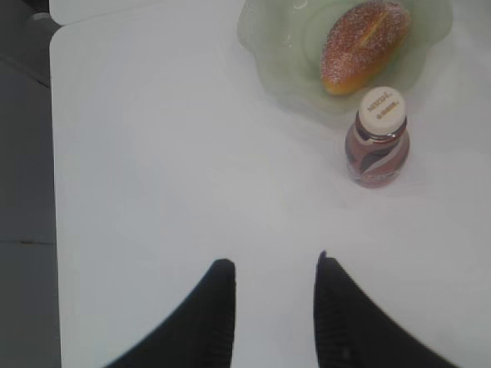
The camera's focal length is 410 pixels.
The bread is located 13.7 inches from the end effector's fingertips.
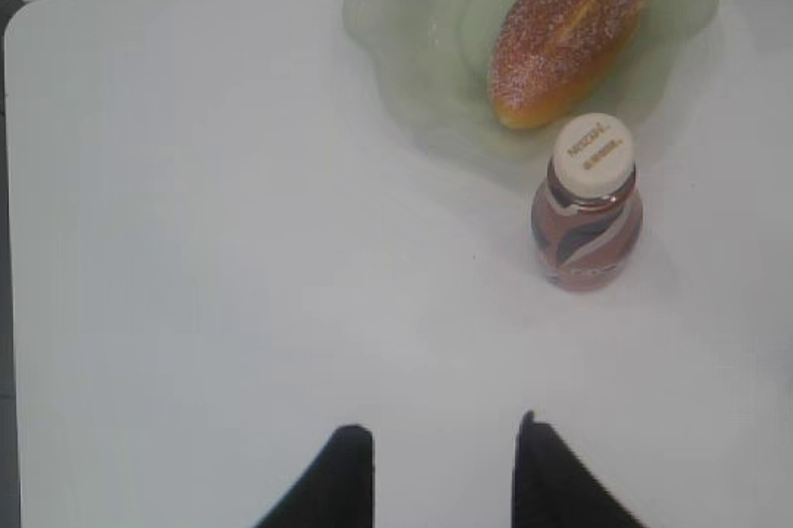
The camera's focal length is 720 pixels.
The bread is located 13.6 inches from the end effector's fingertips.
